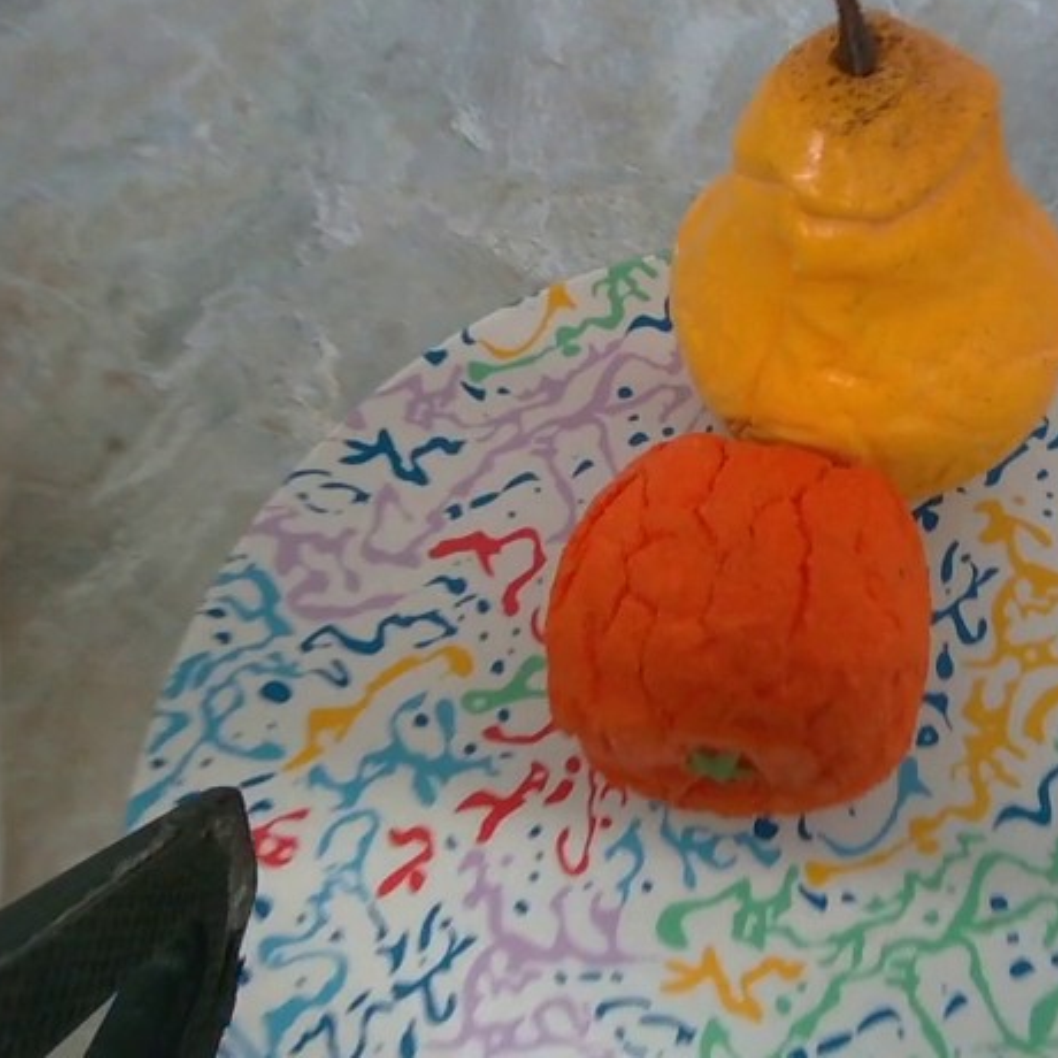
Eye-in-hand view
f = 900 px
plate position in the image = (369,716)
